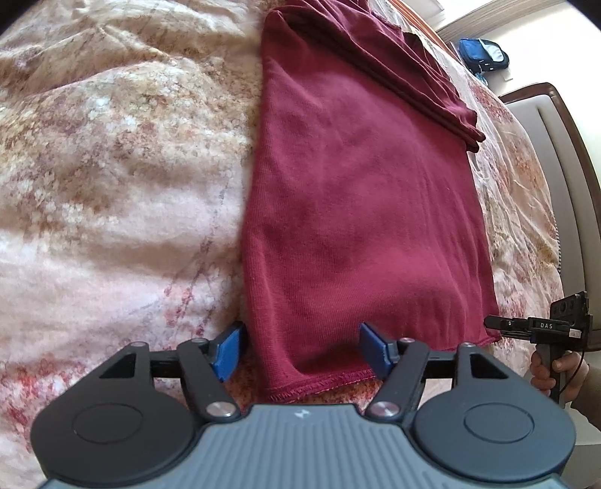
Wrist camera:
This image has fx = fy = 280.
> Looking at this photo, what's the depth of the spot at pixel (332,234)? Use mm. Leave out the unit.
193
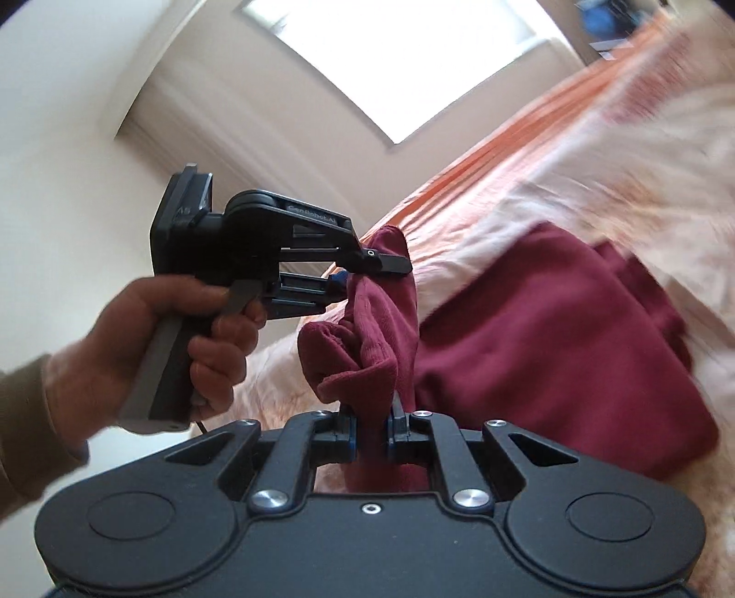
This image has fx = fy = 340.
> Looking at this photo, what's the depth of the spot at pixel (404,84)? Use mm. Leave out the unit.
2032
